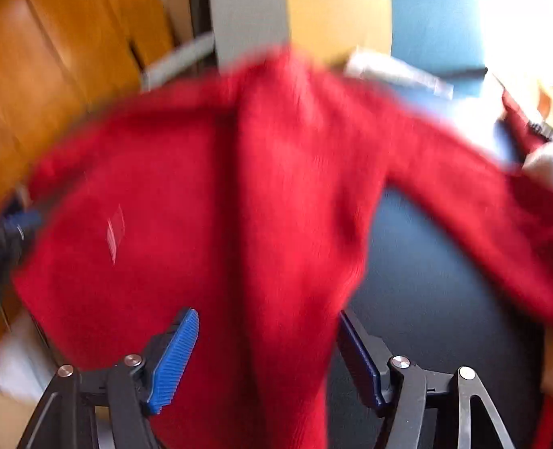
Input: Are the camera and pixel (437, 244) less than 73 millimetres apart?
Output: no
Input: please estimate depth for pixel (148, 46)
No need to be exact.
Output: 1030 millimetres
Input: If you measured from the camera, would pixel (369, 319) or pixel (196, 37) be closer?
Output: pixel (369, 319)
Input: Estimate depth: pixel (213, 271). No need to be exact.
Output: 176 millimetres
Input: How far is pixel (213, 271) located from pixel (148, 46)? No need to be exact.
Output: 1556 millimetres
